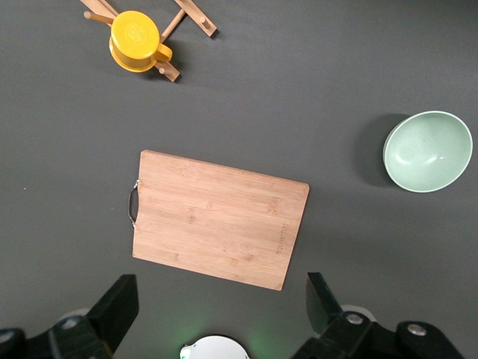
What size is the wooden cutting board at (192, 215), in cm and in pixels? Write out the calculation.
Physical span: about 32.5 cm
Edge pixels: (138, 204), (295, 237)
Span in the image = sqrt((295 - 138)^2 + (237 - 204)^2) = 160 px
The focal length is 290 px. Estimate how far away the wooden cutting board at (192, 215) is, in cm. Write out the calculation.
Distance from the camera = focal length * physical span / span in the image = 290 * 32.5 / 160 = 58.9 cm
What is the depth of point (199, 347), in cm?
66.4
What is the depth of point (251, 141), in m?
0.545
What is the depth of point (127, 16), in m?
0.406
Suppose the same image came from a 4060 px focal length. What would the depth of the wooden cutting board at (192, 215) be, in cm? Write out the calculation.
Distance from the camera = focal length * physical span / span in the image = 4060 * 32.5 / 160 = 824.7 cm
